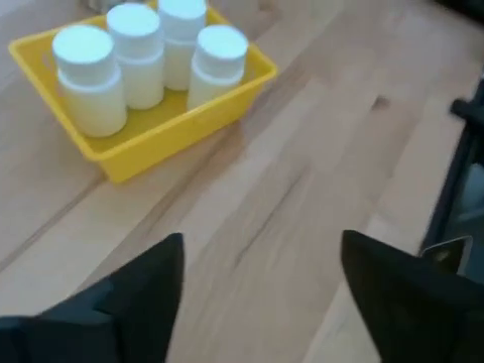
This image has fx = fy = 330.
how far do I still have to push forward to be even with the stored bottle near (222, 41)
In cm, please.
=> Along where the gripper points, the separation between its tips and the stored bottle near (222, 41) is 14.8 centimeters.
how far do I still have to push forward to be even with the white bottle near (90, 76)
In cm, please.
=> Along where the gripper points, the separation between its tips and the white bottle near (90, 76) is 11.7 centimeters.
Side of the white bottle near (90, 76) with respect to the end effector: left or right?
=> Relative to my fingers, the white bottle near (90, 76) is on my left.
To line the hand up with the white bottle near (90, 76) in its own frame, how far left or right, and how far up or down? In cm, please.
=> The sideways and vertical offset from the gripper's axis to the white bottle near (90, 76) is 9.8 centimeters left and 5.0 centimeters up.
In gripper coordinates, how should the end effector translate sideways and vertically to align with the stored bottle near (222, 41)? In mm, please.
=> The in-plane displacement from the gripper axis to the stored bottle near (222, 41) amounts to 16 millimeters left and 71 millimeters up.
